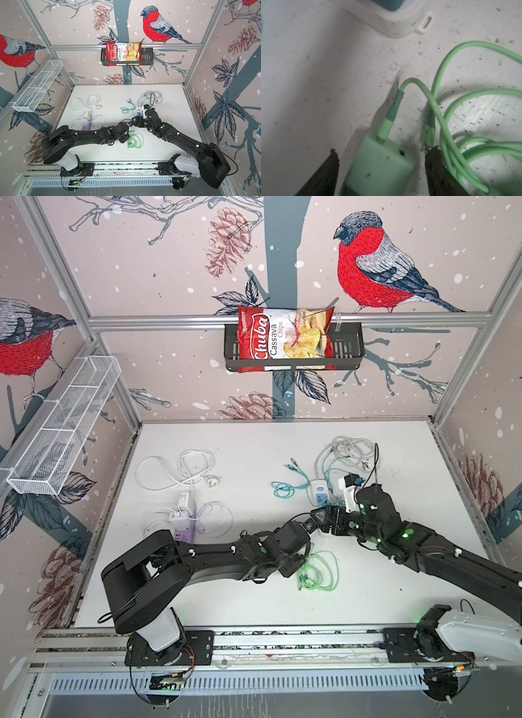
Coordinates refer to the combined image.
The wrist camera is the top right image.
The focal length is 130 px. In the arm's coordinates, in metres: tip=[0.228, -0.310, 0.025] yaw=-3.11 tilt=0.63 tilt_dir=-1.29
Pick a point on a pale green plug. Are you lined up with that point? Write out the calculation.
Pale green plug: pixel (380, 170)
Where the gripper would land if lowered straight down: (379, 158)
Gap right in the picture ≈ 0.002 m
Gap up in the picture ≈ -0.003 m
Picture right, in the arm's axes = (cos(yaw), sin(yaw)) = (cos(-3.11), sin(-3.11)) = (-1.000, -0.032)
Picture up, in the arm's axes = (-sin(yaw), cos(yaw)) = (0.032, -1.000)
Move = gap right × picture right + gap up × picture up = 0.002 × (-1.000, -0.032) + (-0.003) × (0.032, -1.000) = (-0.002, 0.003) m
New position = tip + move = (0.228, -0.310) + (-0.002, 0.003) = (0.226, -0.307) m
Length of the move = √((-0.002)² + 0.003²) = 0.004 m
Lined up (within 0.02 m)? 0.004 < 0.02, so yes
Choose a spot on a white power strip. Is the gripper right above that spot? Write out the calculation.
White power strip: pixel (396, 21)
Where the gripper would land if lowered straight down: (379, 158)
Gap right in the picture ≈ 0.015 m
Gap up in the picture ≈ 0.092 m
Picture right, in the arm's axes = (cos(yaw), sin(yaw)) = (cos(-3.11), sin(-3.11)) = (-1.000, -0.032)
Picture up, in the arm's axes = (-sin(yaw), cos(yaw)) = (0.032, -1.000)
Move = gap right × picture right + gap up × picture up = 0.015 × (-1.000, -0.032) + 0.092 × (0.032, -1.000) = (-0.012, -0.092) m
New position = tip + move = (0.228, -0.310) + (-0.012, -0.092) = (0.216, -0.402) m
Length of the move = √((-0.012)² + (-0.092)²) = 0.093 m
Lined up (within 0.02 m)? 0.093 ≥ 0.02, so no
